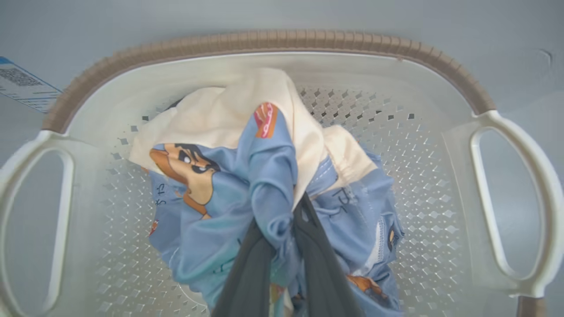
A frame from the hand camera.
- At what distance from the camera does the basket at (264, 40) appear in cm?
- around 15.6cm
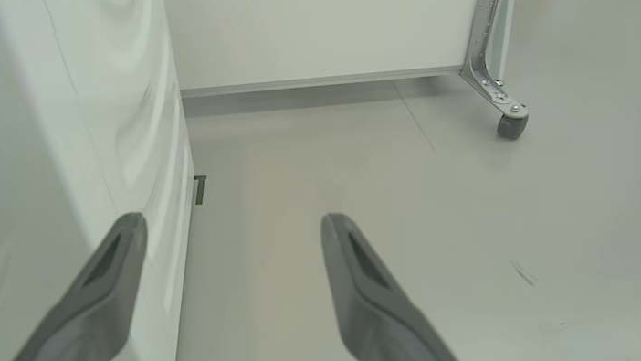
- At what distance from the camera does the spot at pixel (275, 295) appear in cm?
- around 63.7cm
